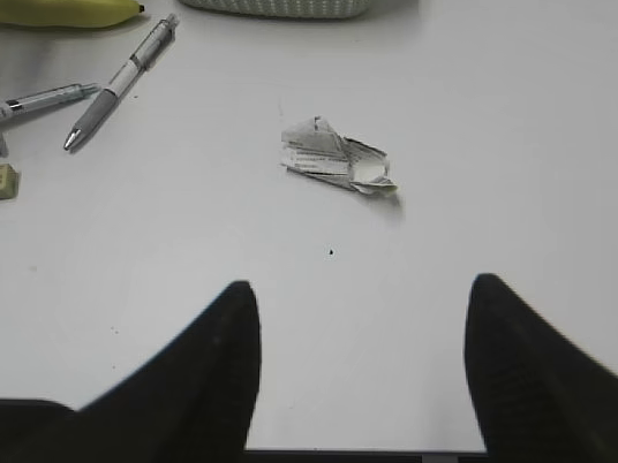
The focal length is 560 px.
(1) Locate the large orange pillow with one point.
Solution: can't see any large orange pillow
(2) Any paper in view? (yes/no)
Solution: yes
